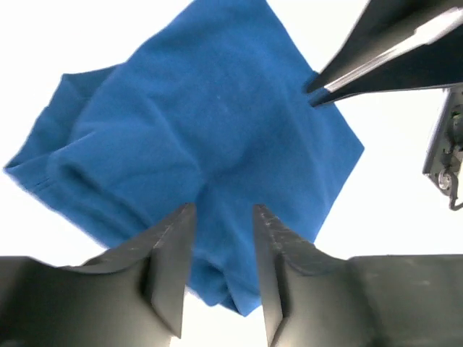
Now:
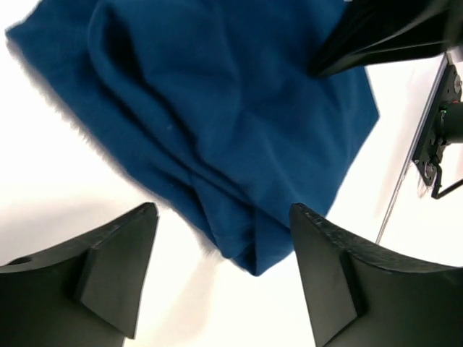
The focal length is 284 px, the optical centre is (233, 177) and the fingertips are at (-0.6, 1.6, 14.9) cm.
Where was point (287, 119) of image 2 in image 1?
[249, 184]
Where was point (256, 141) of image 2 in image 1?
[216, 214]
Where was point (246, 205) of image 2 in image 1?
[215, 269]
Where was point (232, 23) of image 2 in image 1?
[180, 120]
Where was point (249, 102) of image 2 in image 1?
[210, 175]
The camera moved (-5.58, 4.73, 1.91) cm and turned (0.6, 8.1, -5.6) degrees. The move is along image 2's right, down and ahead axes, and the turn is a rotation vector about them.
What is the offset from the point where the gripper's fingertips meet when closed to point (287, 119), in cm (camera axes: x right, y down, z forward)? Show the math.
In image 1: (249, 184)
Lens distortion: small
Corrected for the turn = (249, 184) rotated by (-0.6, -8.1, 5.6) degrees = (208, 187)
Disparity in x = 208 - 287 = -79 px
Pixels from centre = 208 - 233 = -25 px
Depth = (focal length * move right - pixels from centre * move ahead) / disparity = (284 * (-5.58) - (-25) * 1.91) / (-79) = (-1584.72 - (-47.75)) / (-79) = -1536.97 / (-79) = 19.5 cm
Right of the camera = (x - centre x) * depth / focal length = (287 - 233) * 19.5 / 284 = 3.7 cm
Down from the camera = (y - centre y) * depth / focal length = (119 - 177) * 19.5 / 284 = -4.0 cm
From the fingertips = (right, down, depth) - fingertips = (3.7, -4.0, 19.5) - (-0.6, 1.6, 14.9) = (4.3, -5.6, 4.6) cm
Between the fingers? no
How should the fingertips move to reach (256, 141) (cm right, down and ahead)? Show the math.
In image 1: (216, 214)
Lens distortion: small
Corrected for the turn = (216, 214) rotated by (-0.6, -8.1, 5.6) degrees = (171, 214)
Disparity in x = 171 - 256 = -85 px
Pixels from centre = 171 - 233 = -62 px
Depth = (focal length * move right - pixels from centre * move ahead) / disparity = (284 * (-5.58) - (-62) * 1.91) / (-85) = (-1584.72 - (-118.42)) / (-85) = -1466.3 / (-85) = 17.3 cm
Right of the camera = (x - centre x) * depth / focal length = (256 - 233) * 17.3 / 284 = 1.4 cm
Down from the camera = (y - centre y) * depth / focal length = (141 - 177) * 17.3 / 284 = -2.2 cm
From the fingertips = (right, down, depth) - fingertips = (1.4, -2.2, 17.3) - (-0.6, 1.6, 14.9) = (2.0, -3.8, 2.4) cm
Between the fingers? no
